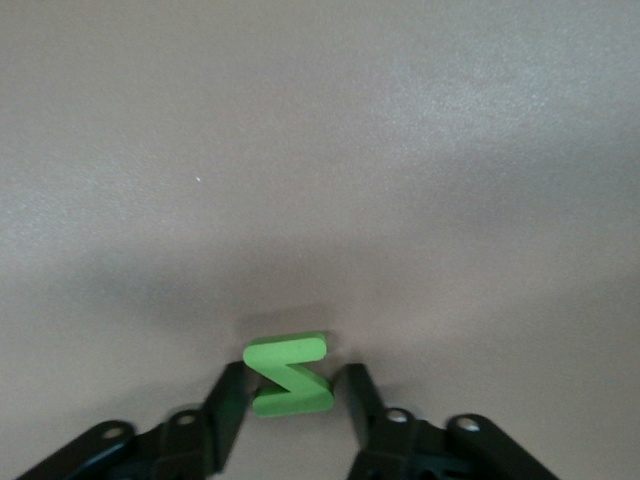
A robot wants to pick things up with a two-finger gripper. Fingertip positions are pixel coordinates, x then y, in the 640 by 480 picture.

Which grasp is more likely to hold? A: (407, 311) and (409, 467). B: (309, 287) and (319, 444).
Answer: B

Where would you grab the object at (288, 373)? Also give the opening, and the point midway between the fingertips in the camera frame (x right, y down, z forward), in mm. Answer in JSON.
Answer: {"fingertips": [[264, 303], [298, 439]], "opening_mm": 58, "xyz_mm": [-16, 52, 154]}

